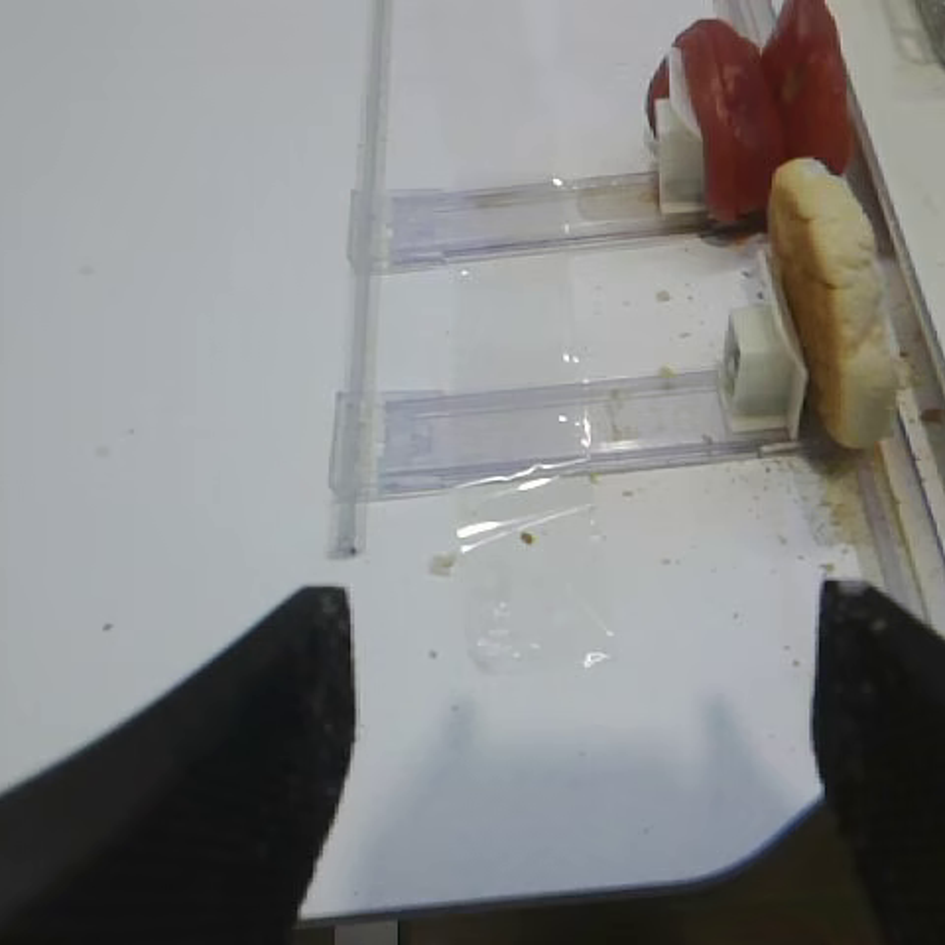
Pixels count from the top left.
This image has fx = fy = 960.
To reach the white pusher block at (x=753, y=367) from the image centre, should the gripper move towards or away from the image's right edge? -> towards
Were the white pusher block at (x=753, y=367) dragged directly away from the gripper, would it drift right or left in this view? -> right
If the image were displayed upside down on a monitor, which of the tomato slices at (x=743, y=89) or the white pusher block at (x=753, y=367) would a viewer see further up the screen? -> the white pusher block
